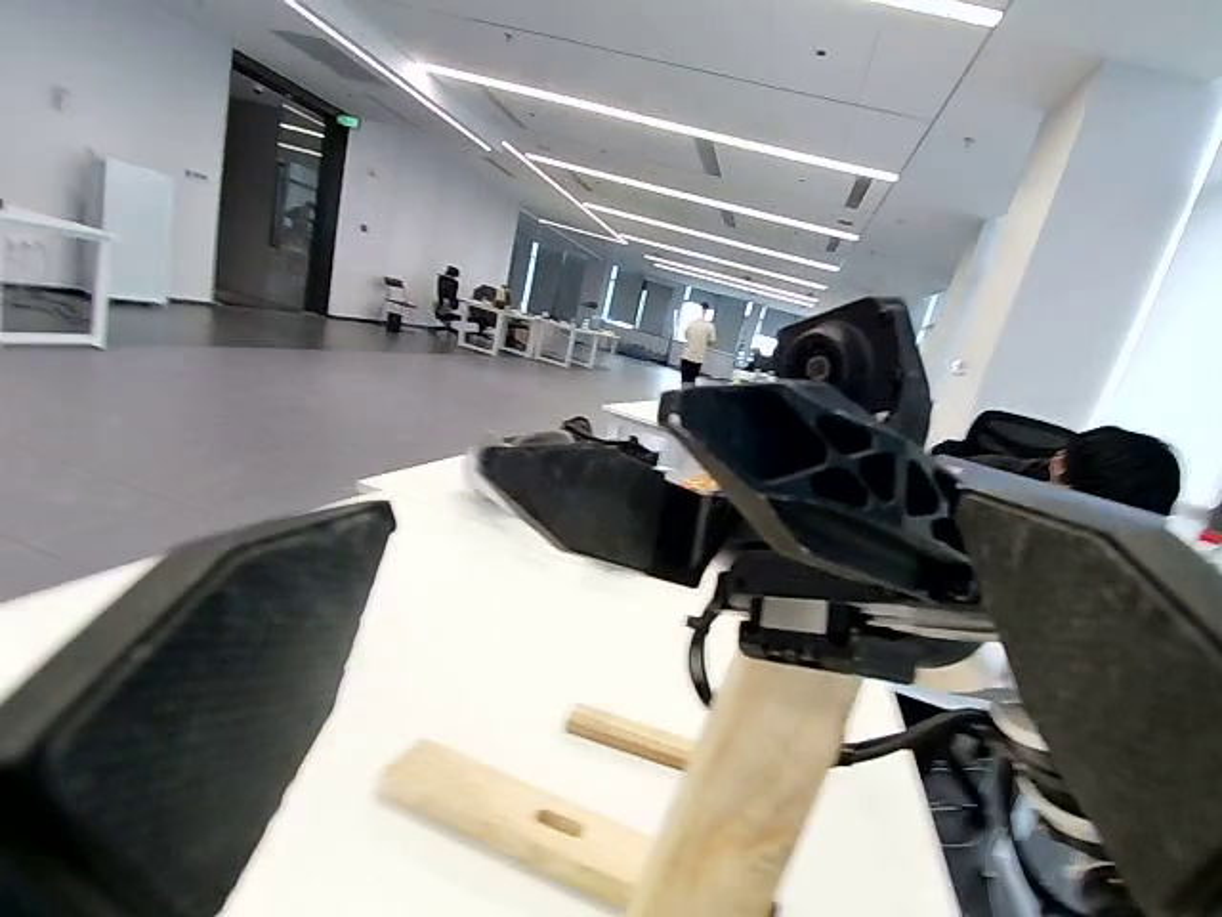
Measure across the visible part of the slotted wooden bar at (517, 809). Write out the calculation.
Physical span ≈ 4.1 cm
Endpoints: (498, 854), (529, 784)
Span in the image = √((529 - 498)² + (854 - 784)²) = 77 px
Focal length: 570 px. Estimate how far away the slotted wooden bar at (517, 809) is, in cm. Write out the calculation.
Distance from the camera = focal length · physical span / span in the image = 570 · 4.1 / 77 = 30.4 cm
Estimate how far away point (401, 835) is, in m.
0.304
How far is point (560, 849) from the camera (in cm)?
31.0
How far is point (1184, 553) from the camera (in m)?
0.060
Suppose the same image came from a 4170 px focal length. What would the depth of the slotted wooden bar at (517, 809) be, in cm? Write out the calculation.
Distance from the camera = focal length · physical span / span in the image = 4170 · 4.1 / 77 = 222.0 cm
